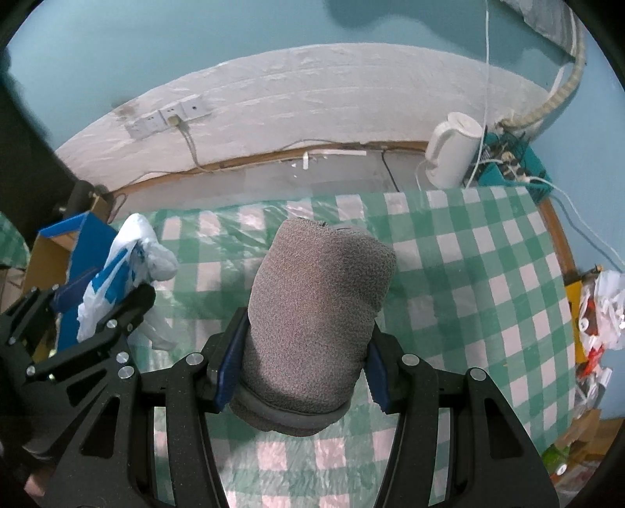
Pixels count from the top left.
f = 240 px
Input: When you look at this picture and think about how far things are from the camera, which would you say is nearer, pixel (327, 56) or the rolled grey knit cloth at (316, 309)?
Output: the rolled grey knit cloth at (316, 309)
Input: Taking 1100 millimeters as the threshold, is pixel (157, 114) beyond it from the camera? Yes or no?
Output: no
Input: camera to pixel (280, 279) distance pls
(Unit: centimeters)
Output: 9.1 centimeters
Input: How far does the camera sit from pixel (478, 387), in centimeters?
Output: 5.4 centimeters
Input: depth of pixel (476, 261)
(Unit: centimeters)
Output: 24.8 centimeters
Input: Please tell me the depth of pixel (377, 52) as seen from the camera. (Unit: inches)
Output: 18.5 inches
